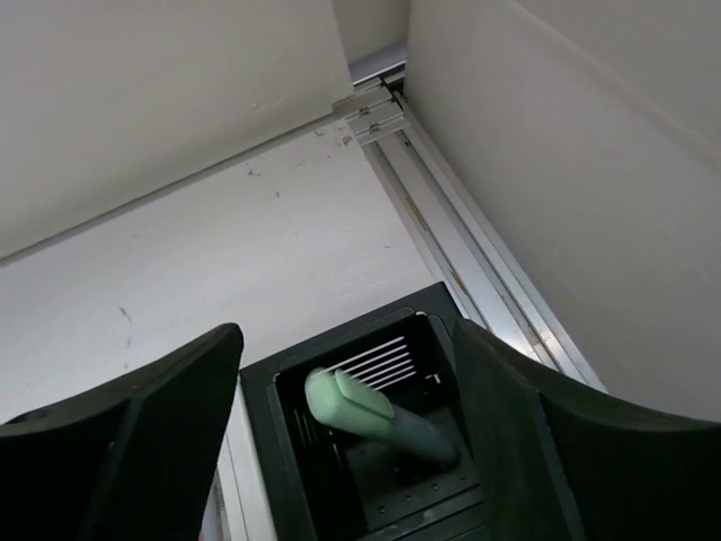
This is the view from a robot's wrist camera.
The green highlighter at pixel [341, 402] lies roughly 5.5 cm from the fingertips.
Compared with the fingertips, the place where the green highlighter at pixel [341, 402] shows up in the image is lower.
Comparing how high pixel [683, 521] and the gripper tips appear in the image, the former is lower.
